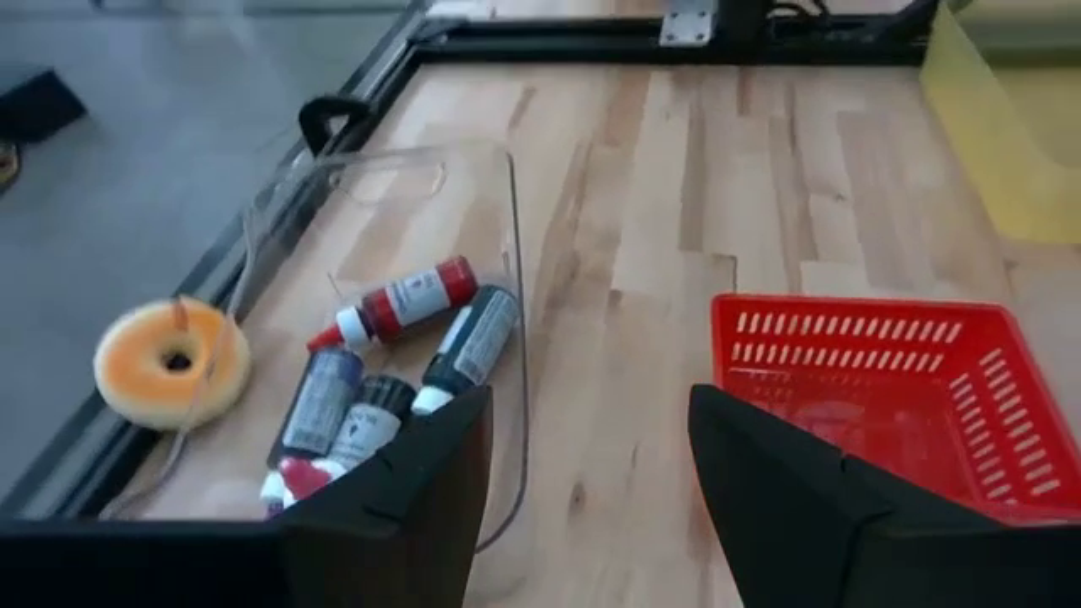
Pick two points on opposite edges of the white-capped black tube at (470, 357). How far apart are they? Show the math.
Actual size ~ 3.3 cm
Edge pixels: (443, 342), (490, 369)
Size in pixels = sqrt((490 - 443)**2 + (369 - 342)**2) = 54 px
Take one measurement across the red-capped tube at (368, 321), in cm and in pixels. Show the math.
Actual size ~ 11.5 cm
Edge pixels: (311, 350), (472, 271)
Size in pixels = sqrt((472 - 311)**2 + (350 - 271)**2) = 179 px
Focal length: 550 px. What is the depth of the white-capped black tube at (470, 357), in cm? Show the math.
Depth = focal length * actual size / size in pixels = 550 * 3.3 / 54 = 33.6 cm
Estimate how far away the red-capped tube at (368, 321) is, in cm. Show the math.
Depth = focal length * actual size / size in pixels = 550 * 11.5 / 179 = 35.3 cm
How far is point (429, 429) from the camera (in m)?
0.083
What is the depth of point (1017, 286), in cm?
35.8
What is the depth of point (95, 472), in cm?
32.4
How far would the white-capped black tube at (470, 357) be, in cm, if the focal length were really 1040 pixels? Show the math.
Depth = focal length * actual size / size in pixels = 1040 * 3.3 / 54 = 63.6 cm
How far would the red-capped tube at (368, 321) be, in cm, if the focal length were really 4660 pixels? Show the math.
Depth = focal length * actual size / size in pixels = 4660 * 11.5 / 179 = 299.4 cm
